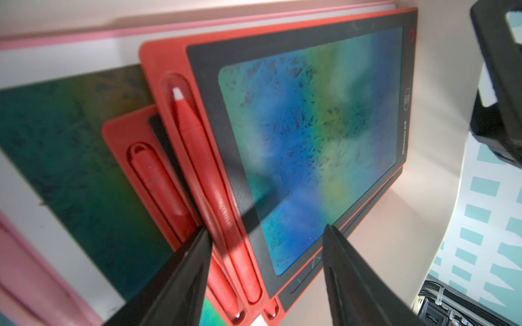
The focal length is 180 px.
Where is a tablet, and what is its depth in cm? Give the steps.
Position in the image: (301, 92)
Opposite edges: (277, 26), (308, 262)
Span in the image = sqrt((308 - 277)^2 + (262 - 26)^2) = 238 px
Real span: about 15.0 cm
Depth = focal length * real span / span in the image = 180 * 15.0 / 238 = 11.3 cm
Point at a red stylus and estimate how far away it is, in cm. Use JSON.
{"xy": [189, 124], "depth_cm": 7.6}
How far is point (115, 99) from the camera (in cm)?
7.2
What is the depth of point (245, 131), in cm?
9.0
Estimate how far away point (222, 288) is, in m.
0.106
